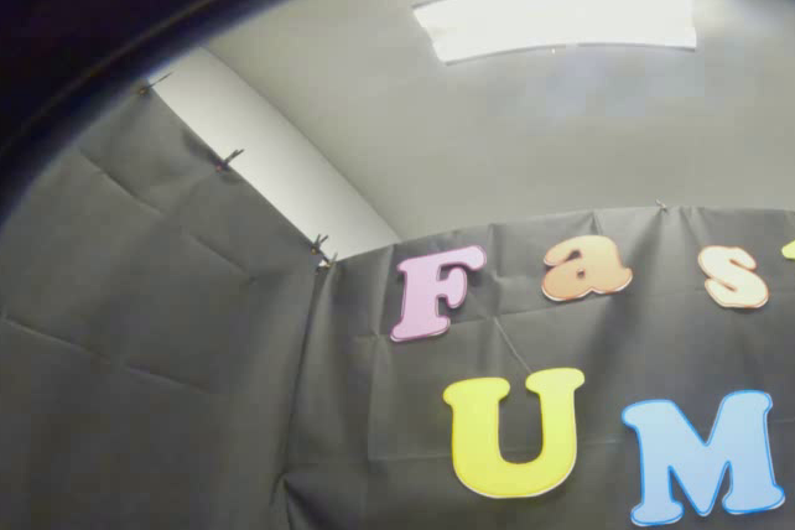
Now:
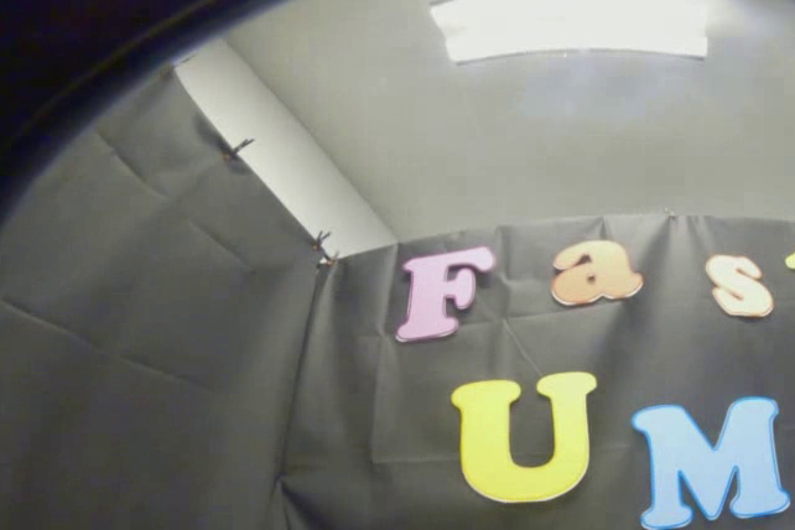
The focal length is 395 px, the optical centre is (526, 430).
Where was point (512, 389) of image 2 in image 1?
[501, 386]
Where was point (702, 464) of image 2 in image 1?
[693, 460]
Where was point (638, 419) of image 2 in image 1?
[628, 414]
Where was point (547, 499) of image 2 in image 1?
[536, 495]
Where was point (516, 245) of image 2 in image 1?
[508, 243]
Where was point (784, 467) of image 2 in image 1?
[779, 462]
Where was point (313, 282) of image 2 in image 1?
[312, 286]
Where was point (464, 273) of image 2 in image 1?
[456, 272]
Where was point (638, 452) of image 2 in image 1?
[628, 447]
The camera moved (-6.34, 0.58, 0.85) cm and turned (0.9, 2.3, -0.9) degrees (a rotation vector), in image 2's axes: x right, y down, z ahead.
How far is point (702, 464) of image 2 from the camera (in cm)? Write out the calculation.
Same point in image 1: (693, 460)
Lens distortion: too large to triangulate
Estimated depth ≈ 85.9 cm
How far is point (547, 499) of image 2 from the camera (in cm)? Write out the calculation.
Same point in image 1: (536, 495)
Lens distortion: too large to triangulate
Estimated depth ≈ 89.8 cm
